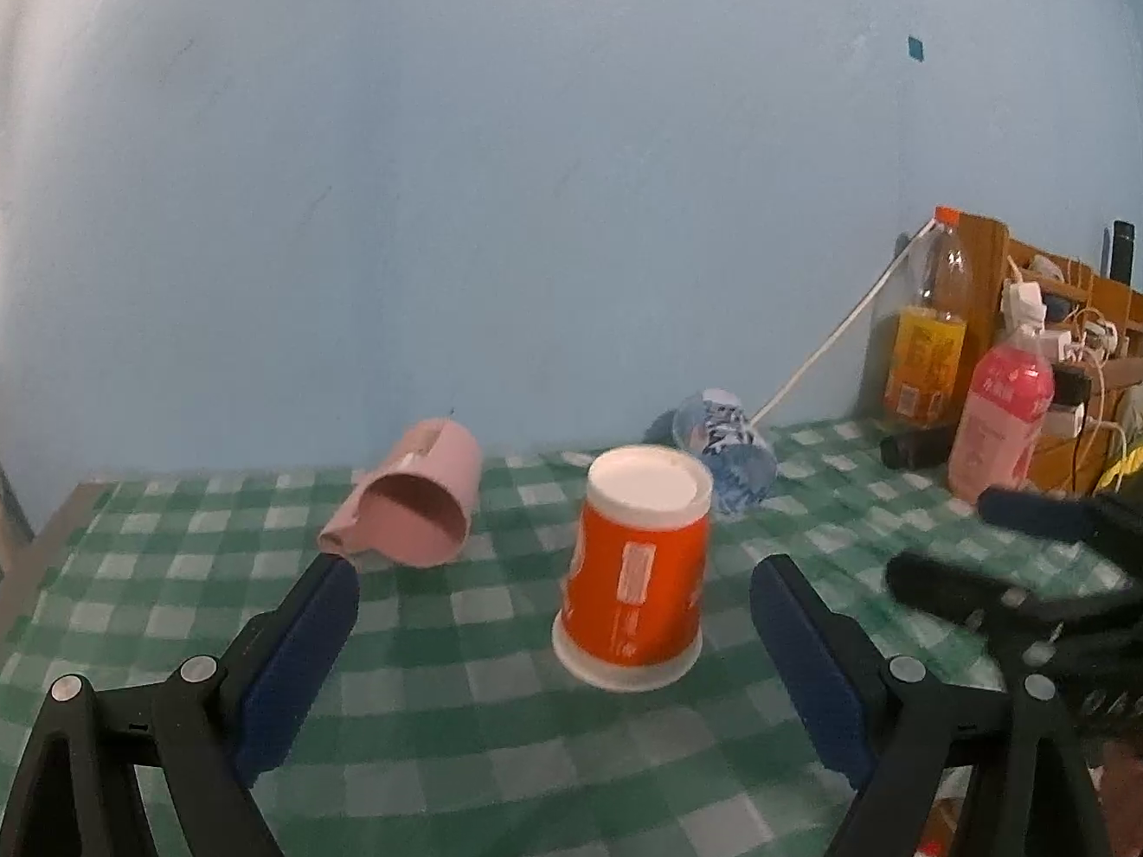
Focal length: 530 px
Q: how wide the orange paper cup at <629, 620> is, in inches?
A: Just about 2.6 inches.
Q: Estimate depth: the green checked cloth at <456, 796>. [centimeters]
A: Close to 18.9 centimeters.
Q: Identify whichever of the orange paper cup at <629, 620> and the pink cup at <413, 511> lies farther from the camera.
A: The pink cup lies farther out.
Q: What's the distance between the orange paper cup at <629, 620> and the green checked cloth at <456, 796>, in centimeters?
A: It comes to 11.9 centimeters.
